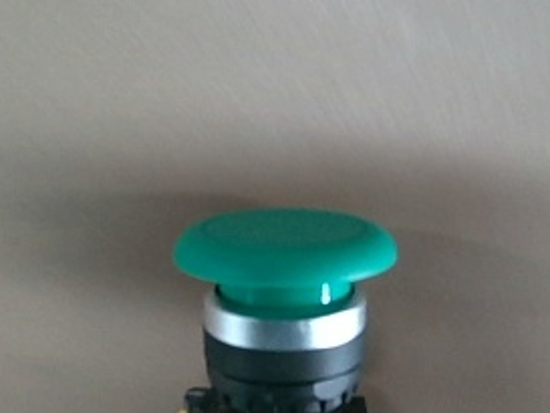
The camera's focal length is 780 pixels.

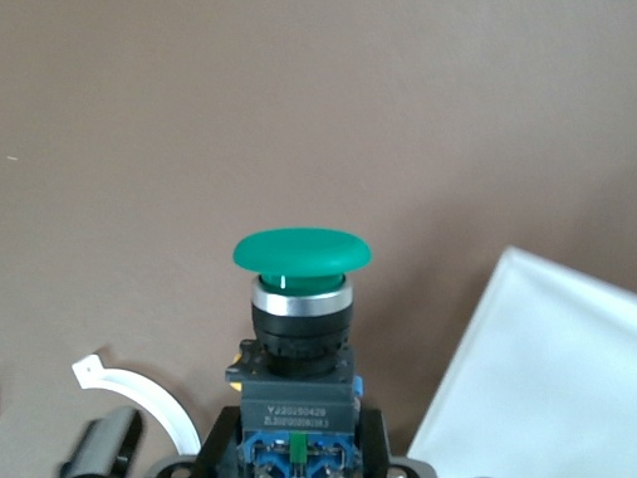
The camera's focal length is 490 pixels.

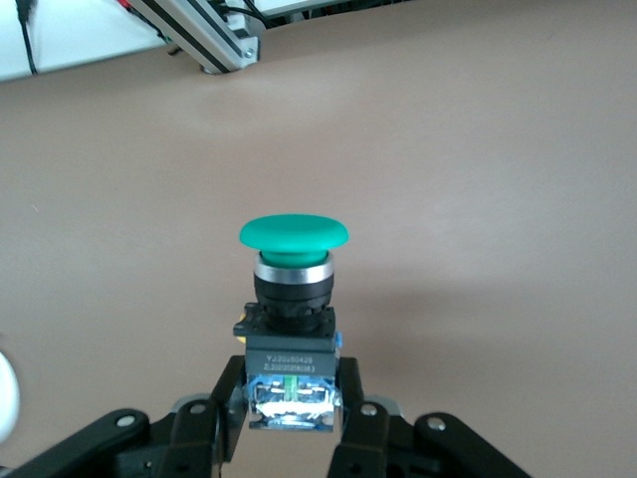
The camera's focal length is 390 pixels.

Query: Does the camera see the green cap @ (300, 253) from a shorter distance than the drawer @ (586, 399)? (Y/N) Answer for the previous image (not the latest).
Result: Y
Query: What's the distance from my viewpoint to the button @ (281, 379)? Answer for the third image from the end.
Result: roughly 13.1 centimeters
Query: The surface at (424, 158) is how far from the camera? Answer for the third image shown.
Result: roughly 41.4 centimeters
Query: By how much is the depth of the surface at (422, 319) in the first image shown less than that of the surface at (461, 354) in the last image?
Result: 23.0 centimeters
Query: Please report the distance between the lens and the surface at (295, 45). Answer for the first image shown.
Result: roughly 16.6 centimeters
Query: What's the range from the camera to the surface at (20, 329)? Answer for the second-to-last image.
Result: roughly 50.5 centimeters
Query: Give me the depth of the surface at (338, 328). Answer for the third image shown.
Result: roughly 43.4 centimeters
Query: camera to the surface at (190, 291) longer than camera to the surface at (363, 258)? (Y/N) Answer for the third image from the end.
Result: Y
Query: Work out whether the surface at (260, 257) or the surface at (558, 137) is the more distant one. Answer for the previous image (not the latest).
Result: the surface at (558, 137)
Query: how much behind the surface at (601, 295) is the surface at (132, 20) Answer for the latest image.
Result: roughly 14.4 centimeters
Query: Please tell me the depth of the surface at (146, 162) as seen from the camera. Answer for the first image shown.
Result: roughly 17.2 centimeters
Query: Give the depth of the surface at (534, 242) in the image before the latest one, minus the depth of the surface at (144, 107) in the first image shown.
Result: 15.6 centimeters
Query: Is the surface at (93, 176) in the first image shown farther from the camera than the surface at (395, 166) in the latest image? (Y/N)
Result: N
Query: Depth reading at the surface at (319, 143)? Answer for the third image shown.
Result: roughly 44.4 centimeters
